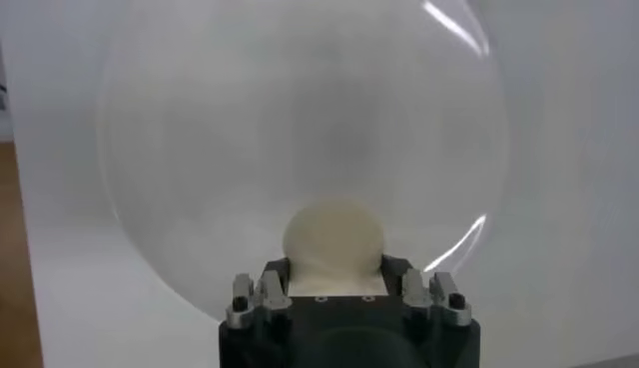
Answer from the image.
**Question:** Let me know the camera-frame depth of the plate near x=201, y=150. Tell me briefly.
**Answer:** 9.8 inches or so.

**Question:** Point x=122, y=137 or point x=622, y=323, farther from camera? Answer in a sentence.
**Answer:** Point x=622, y=323 is more distant.

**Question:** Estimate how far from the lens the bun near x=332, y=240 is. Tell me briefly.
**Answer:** Approximately 8.6 inches.

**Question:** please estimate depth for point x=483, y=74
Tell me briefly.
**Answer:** About 10.7 inches.

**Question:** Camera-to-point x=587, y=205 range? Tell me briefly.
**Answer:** 12.6 inches from the camera.

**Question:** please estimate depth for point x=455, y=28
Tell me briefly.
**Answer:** Roughly 10.3 inches from the viewpoint.

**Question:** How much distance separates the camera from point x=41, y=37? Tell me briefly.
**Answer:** Approximately 9.1 inches.

